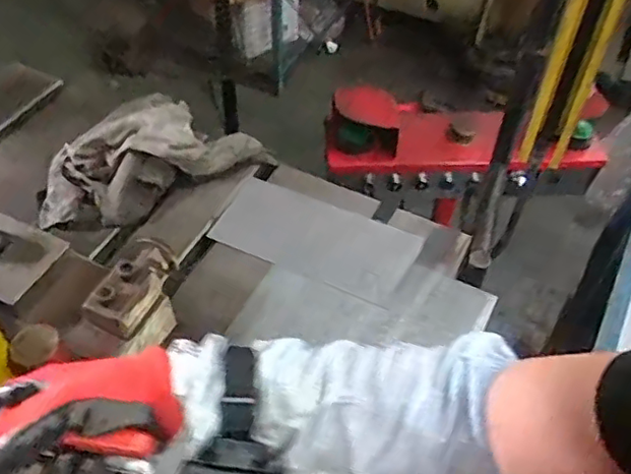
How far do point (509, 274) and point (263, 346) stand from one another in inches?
64.09

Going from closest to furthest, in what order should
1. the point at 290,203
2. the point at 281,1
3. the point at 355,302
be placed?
1. the point at 355,302
2. the point at 290,203
3. the point at 281,1

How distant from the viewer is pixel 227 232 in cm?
81.3

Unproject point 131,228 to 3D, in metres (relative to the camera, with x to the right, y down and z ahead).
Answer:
(-0.243, -0.011, 0.833)

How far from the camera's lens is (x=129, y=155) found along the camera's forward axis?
833mm

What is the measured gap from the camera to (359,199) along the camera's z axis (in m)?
0.887

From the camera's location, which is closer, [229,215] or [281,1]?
[229,215]

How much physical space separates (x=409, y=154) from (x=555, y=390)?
0.902 metres

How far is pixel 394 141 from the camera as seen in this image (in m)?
1.232

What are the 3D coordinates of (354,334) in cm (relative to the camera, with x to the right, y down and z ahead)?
(4.5, 11.3, 73.5)

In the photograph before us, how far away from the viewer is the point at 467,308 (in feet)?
2.468

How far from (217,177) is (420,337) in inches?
14.27

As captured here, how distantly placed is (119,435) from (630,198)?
4.612 feet

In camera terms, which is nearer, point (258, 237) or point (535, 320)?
point (258, 237)

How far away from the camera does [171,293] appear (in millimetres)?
799

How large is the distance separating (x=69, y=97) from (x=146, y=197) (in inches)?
14.05

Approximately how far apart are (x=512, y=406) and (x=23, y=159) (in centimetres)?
82.7

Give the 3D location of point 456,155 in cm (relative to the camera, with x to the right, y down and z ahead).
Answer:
(28.5, -16.5, 127.3)

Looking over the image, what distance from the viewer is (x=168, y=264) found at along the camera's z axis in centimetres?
60.3

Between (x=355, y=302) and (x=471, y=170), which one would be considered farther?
(x=471, y=170)

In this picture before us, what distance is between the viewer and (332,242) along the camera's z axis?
0.808 meters

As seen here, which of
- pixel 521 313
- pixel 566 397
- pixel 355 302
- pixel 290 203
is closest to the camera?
pixel 566 397

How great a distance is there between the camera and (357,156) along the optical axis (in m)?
1.262
